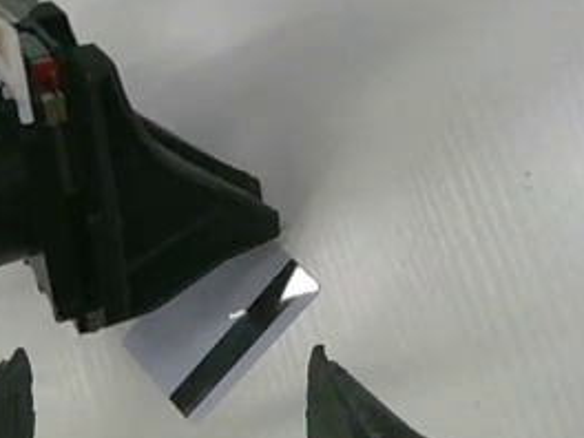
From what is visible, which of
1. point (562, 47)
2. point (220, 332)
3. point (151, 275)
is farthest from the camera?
point (220, 332)

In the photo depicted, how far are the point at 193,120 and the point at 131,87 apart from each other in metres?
0.037

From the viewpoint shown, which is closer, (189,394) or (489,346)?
(489,346)

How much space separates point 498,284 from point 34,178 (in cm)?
18.2

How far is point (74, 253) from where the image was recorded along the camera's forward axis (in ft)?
0.937

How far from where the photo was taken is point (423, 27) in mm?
362

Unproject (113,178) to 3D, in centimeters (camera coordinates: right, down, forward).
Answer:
(-5.9, -1.3, 28.5)

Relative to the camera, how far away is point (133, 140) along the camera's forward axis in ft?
0.931

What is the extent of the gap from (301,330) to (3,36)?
0.595ft

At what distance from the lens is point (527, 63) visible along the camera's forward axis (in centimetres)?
34.8

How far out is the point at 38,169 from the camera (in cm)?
26.4

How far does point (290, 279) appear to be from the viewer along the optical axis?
37.1cm

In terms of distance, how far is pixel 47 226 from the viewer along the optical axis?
0.900 ft

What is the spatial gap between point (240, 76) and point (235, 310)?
0.103 metres

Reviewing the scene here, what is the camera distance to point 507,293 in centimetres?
34.2

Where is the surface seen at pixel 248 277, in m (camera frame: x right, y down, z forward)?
(-0.019, 0.026, 0.377)

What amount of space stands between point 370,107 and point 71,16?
15.7cm

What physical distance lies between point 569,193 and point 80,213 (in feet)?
0.598

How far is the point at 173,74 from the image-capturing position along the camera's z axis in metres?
0.397

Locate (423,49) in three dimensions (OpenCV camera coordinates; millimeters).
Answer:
(52, -68, 361)

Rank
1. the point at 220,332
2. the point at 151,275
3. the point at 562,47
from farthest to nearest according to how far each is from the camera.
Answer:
the point at 220,332
the point at 562,47
the point at 151,275

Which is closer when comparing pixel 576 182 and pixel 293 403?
pixel 576 182

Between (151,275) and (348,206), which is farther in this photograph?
(348,206)
